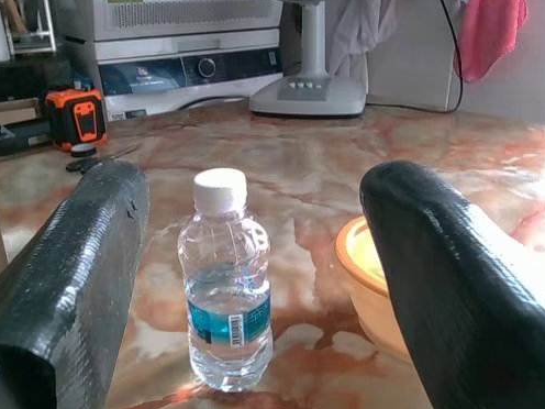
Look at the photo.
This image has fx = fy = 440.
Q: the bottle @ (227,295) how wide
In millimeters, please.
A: Something like 49 millimeters.
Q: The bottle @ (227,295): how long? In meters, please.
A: It comes to about 0.134 meters.
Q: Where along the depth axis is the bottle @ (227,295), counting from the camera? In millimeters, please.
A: The depth is 242 millimeters.
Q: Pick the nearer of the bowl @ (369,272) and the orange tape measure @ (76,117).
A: The bowl, it seems.
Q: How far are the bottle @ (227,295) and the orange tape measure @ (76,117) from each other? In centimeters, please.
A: About 55.1 centimeters apart.
